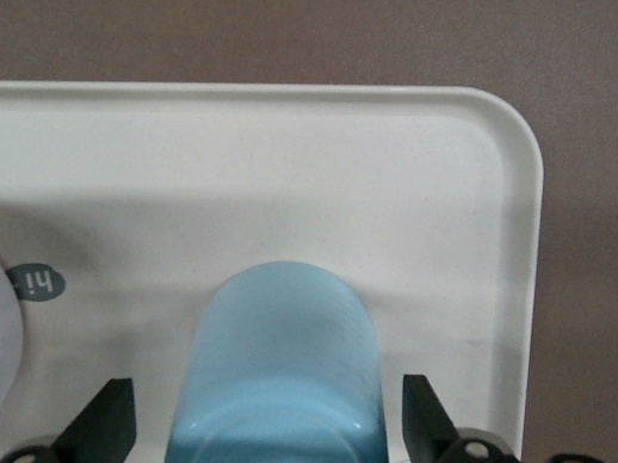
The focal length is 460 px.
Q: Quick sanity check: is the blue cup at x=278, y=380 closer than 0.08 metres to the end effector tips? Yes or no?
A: yes
